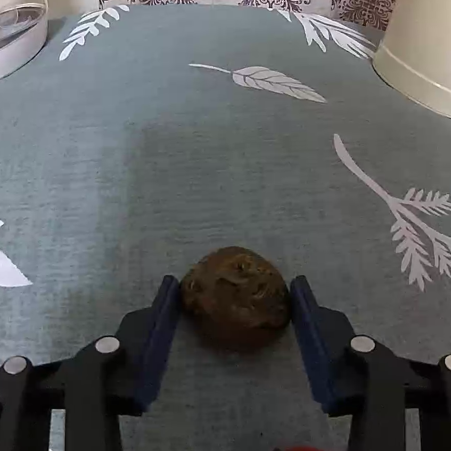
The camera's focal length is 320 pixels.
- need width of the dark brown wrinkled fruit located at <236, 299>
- ~3.7 cm
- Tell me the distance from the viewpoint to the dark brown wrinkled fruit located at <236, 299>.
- ~10.8 cm
